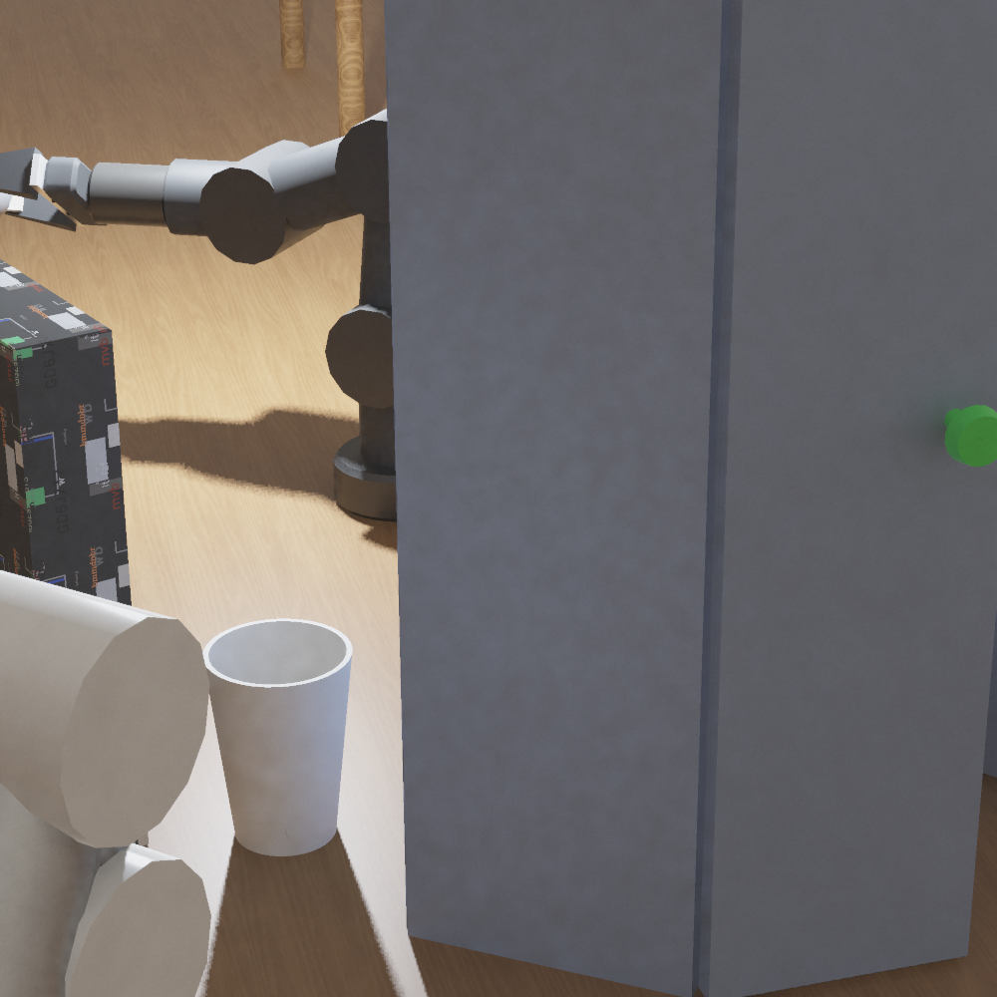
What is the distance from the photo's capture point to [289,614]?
1608mm

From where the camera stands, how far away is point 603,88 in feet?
3.462

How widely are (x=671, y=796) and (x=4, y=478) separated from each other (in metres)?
0.372

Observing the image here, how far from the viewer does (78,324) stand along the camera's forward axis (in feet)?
4.060

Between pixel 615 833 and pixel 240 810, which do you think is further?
pixel 240 810

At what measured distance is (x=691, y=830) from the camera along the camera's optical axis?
3.874 ft

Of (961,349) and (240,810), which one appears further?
(240,810)

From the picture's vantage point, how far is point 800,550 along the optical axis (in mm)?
1124

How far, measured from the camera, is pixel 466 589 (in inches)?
46.33

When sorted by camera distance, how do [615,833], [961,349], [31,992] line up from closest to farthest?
1. [31,992]
2. [961,349]
3. [615,833]

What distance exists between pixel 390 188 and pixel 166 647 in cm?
27.2

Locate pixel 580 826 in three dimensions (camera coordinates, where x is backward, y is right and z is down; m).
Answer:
(-1.204, 0.040, 0.158)

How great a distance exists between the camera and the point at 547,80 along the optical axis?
106.3 cm

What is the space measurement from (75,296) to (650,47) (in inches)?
48.26

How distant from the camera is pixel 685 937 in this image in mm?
1205

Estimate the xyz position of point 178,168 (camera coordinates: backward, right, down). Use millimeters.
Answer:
(-1788, -229, -236)

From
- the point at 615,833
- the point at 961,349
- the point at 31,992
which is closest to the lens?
the point at 31,992

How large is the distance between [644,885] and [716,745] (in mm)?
93

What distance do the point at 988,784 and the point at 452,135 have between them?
1.767ft

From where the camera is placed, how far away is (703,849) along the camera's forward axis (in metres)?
1.190

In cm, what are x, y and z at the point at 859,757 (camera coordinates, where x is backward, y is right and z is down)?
(-117.8, 17.1, 12.2)

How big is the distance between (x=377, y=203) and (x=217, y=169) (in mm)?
182
